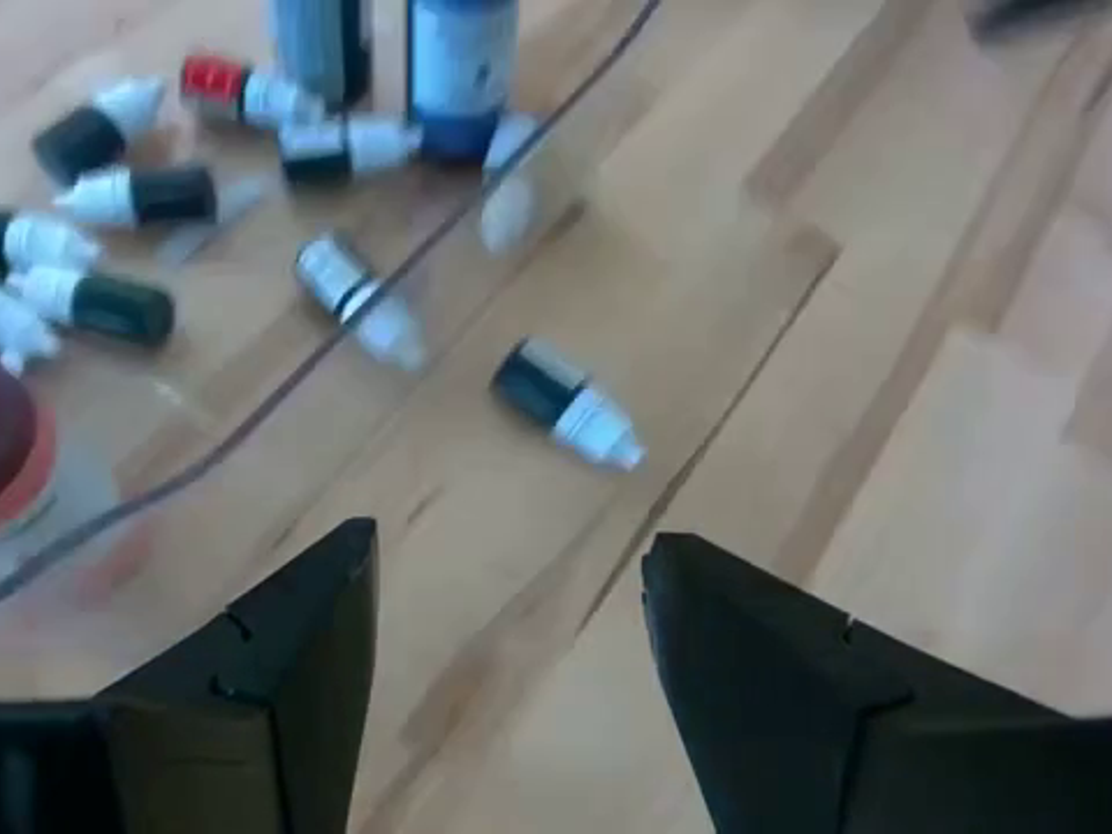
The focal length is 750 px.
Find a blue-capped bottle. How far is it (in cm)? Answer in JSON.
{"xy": [452, 89], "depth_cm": 23.4}
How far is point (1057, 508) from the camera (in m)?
0.226
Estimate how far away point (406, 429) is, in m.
0.225
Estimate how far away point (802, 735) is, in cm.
6.9
